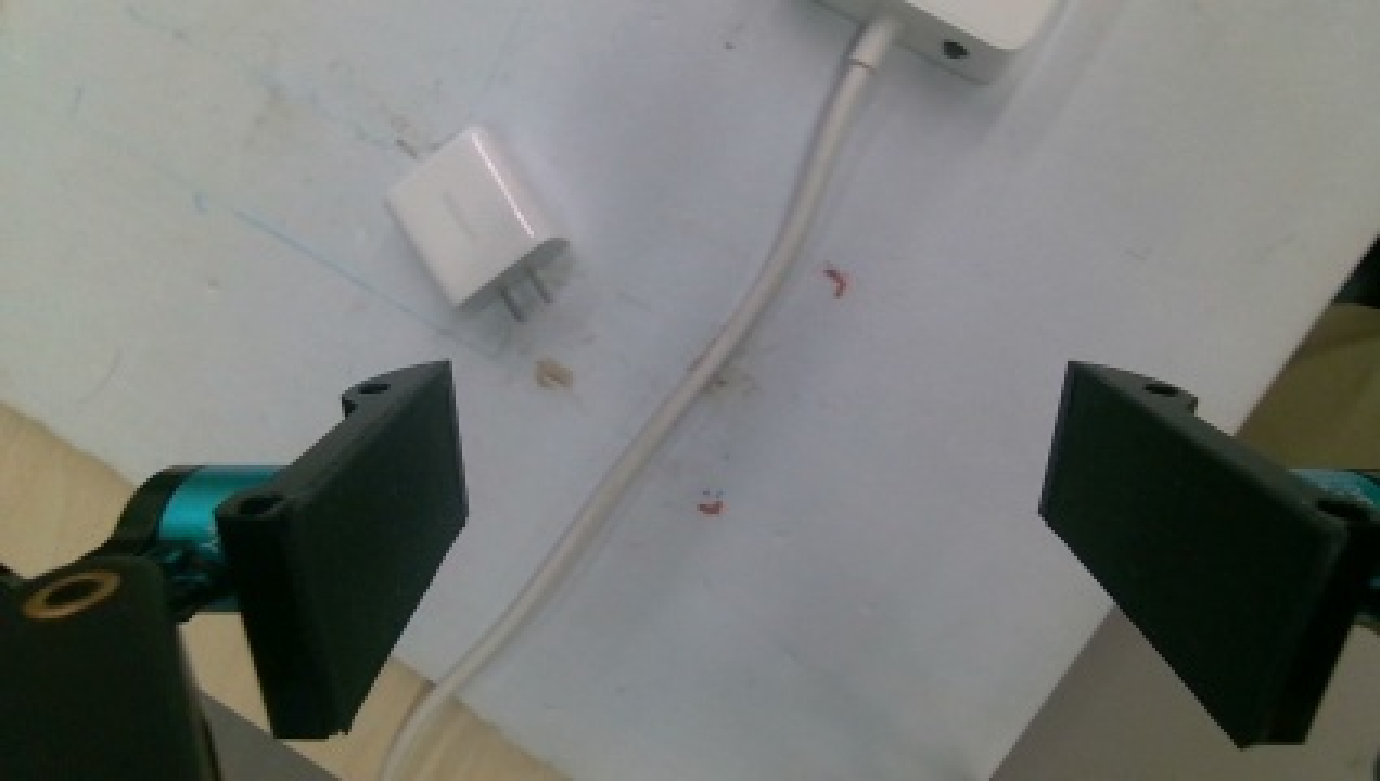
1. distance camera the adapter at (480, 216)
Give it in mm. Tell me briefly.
The adapter at (480, 216) has a depth from the camera of 243 mm.
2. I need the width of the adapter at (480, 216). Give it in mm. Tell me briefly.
Measured across, the adapter at (480, 216) comes to 43 mm.
